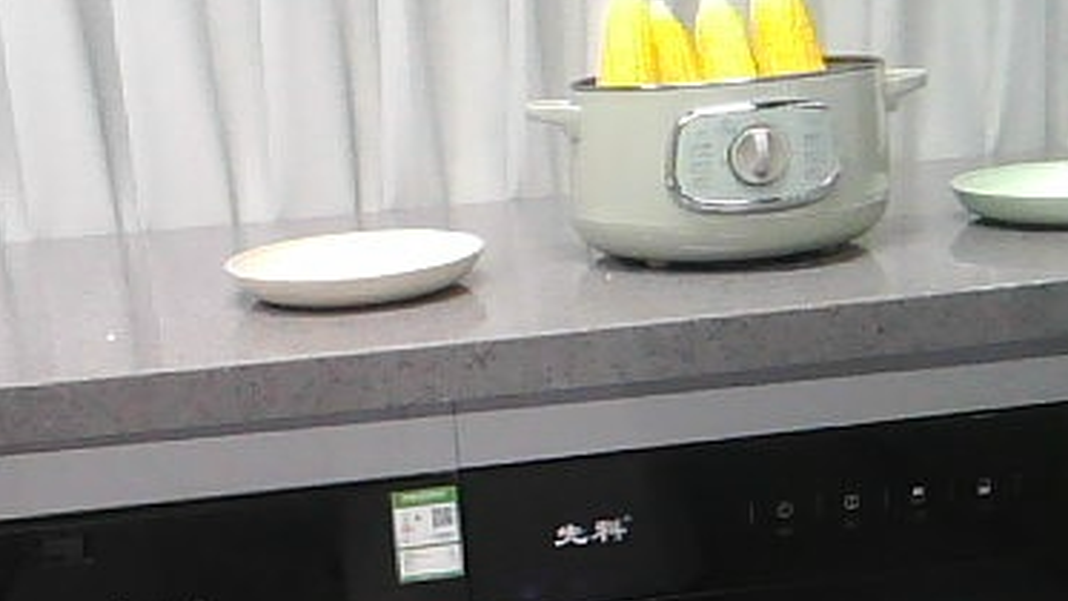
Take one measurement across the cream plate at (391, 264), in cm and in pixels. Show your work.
Real size ≈ 17.2 cm
Edges: (237, 281), (476, 255)
Apparent size = √((476 - 237)² + (281 - 255)²) = 240 px
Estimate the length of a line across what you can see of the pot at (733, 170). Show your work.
Real size ≈ 12.2 cm
Edges: (726, 81), (740, 258)
Apparent size = √((740 - 726)² + (258 - 81)²) = 178 px
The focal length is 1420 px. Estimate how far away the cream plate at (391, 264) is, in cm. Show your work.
Depth = focal length · real size / apparent size = 1420 · 17.2 / 240 = 101.8 cm
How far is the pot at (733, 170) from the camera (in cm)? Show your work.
Depth = focal length · real size / apparent size = 1420 · 12.2 / 178 = 97.3 cm
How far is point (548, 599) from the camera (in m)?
0.96
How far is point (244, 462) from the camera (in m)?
0.91
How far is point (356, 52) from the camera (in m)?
1.46
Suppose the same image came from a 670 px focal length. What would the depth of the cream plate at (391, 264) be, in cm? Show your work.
Depth = focal length · real size / apparent size = 670 · 17.2 / 240 = 48.0 cm
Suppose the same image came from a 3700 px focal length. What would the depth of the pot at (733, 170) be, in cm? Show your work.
Depth = focal length · real size / apparent size = 3700 · 12.2 / 178 = 253.6 cm
